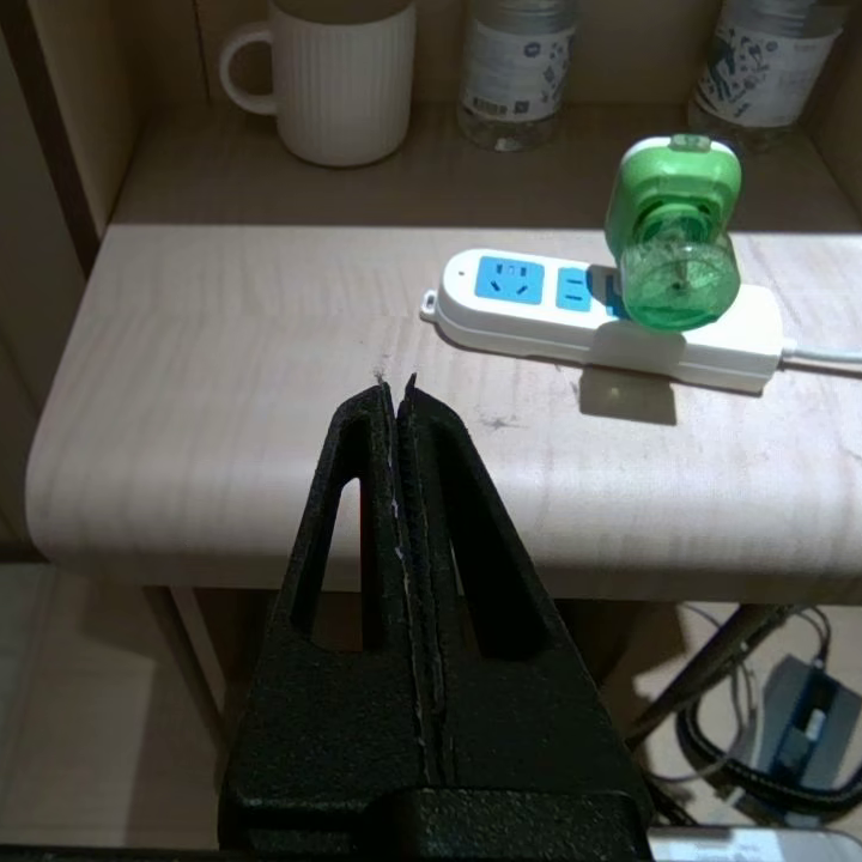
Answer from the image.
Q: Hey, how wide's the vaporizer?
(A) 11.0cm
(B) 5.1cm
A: B
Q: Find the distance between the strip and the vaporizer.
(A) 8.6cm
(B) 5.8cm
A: A
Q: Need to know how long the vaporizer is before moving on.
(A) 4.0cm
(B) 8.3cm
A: B
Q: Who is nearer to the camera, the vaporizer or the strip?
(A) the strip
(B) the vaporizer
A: B
